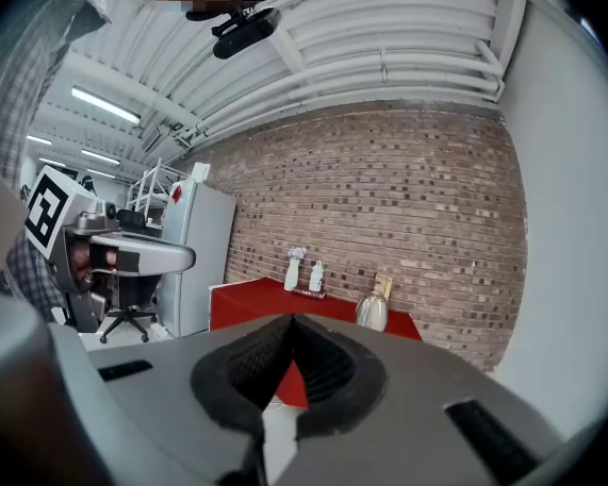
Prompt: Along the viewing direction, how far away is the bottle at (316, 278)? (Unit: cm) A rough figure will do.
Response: approximately 112cm

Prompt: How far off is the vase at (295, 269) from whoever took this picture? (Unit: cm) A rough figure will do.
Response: approximately 120cm

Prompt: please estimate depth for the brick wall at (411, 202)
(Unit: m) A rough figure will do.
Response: approximately 1.01m

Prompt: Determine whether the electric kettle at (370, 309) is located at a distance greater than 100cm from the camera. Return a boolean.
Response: false

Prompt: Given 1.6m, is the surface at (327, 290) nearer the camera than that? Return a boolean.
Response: true

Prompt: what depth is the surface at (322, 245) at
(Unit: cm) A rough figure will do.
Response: approximately 125cm

